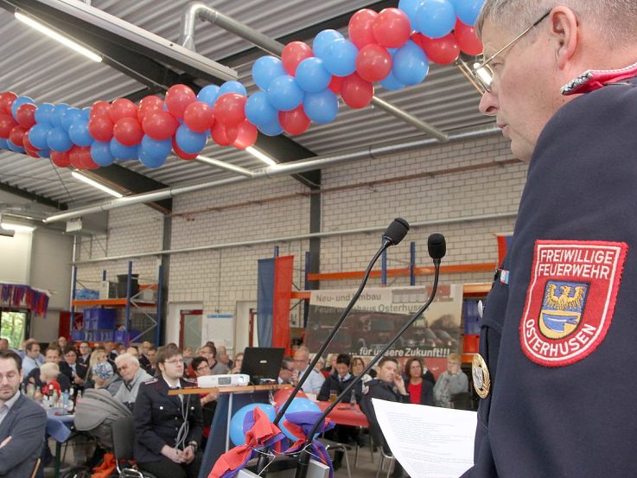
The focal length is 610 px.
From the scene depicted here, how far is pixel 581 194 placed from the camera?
1.62 ft

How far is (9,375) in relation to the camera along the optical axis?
377cm

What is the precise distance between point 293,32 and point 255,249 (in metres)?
7.16

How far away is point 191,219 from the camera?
16470 mm

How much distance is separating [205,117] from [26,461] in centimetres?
268

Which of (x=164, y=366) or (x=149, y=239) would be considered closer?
(x=164, y=366)

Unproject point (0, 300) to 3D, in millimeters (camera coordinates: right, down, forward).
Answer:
(-7799, 1504, 14834)

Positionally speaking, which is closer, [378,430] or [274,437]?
[274,437]

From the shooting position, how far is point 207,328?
49.5 ft

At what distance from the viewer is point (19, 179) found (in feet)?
57.5

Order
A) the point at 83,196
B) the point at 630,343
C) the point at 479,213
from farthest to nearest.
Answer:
the point at 83,196 > the point at 479,213 > the point at 630,343

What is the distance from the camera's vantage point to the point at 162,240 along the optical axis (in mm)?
17108

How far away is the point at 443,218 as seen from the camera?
11907 mm

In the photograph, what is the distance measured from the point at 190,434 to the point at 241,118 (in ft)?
9.30

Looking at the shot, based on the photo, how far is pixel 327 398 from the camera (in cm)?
791

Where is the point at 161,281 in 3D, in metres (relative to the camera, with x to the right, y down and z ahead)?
(-4.27, 1.15, 16.50)

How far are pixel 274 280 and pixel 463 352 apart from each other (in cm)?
450

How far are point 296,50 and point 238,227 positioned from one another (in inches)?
444

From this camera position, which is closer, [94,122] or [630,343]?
[630,343]

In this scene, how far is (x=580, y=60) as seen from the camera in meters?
0.67

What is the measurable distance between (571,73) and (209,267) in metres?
15.5

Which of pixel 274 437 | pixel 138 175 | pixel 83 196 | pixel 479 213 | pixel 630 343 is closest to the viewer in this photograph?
pixel 630 343

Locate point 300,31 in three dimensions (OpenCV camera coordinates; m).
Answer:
(-0.26, -2.94, 8.67)
